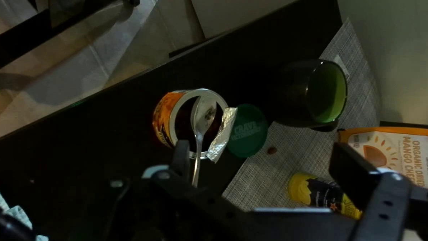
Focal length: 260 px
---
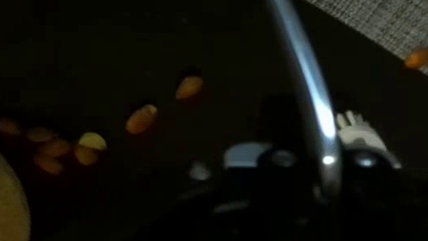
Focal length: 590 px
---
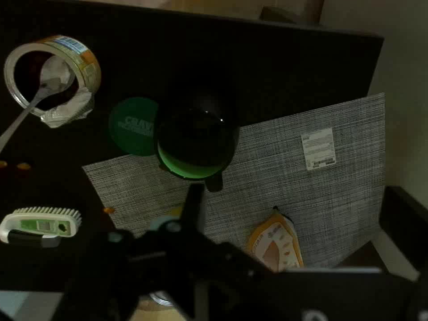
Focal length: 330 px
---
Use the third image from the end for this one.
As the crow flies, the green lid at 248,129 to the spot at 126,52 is 798 millimetres.
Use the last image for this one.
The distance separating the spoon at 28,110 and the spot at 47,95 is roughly 26 millimetres.
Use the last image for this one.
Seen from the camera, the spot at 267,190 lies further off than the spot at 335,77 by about 88 millimetres.
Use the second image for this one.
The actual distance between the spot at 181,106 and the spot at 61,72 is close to 75 millimetres.
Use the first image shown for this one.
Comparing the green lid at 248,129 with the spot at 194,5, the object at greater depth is the spot at 194,5.
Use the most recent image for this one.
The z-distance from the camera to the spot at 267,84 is 435 millimetres.
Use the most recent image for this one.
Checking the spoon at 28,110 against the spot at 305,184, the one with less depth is the spoon at 28,110.
